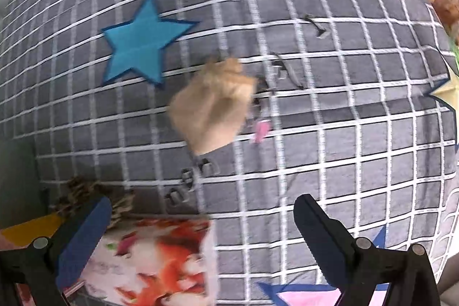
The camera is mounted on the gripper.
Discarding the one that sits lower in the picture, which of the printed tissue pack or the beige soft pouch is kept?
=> the beige soft pouch
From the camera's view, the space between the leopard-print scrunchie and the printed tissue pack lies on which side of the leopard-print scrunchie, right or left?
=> right
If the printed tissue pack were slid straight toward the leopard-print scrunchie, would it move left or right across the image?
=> left
